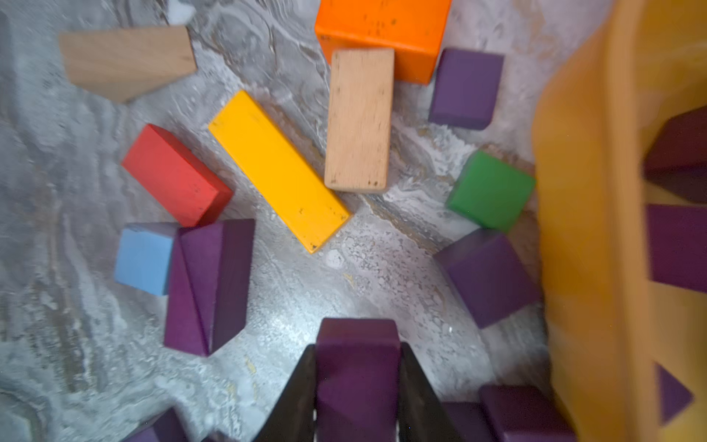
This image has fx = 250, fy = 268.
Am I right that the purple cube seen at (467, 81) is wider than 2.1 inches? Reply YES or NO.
NO

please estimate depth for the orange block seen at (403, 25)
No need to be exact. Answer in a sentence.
Along the camera's viewing axis, the orange block seen at (403, 25) is 4 inches out.

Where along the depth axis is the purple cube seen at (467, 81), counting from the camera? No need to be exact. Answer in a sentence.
The purple cube seen at (467, 81) appears at a camera distance of 5 inches.

